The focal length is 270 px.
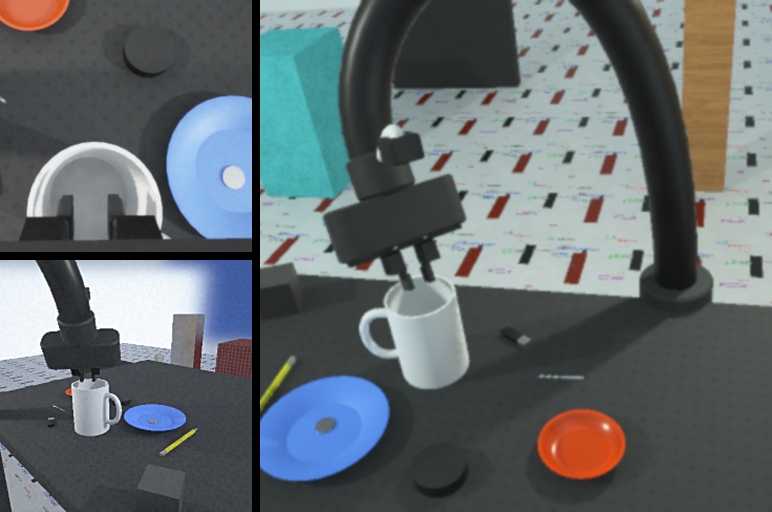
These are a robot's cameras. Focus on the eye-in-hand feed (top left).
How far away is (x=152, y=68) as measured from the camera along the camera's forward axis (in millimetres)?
273

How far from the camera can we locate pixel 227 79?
302mm

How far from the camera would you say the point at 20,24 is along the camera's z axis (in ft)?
0.869

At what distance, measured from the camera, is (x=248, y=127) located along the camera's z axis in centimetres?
28.8

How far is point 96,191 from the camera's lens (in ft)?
0.831

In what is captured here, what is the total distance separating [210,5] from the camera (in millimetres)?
315

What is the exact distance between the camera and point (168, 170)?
0.842ft

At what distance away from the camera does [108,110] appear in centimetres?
27.3

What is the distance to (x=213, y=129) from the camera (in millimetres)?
282
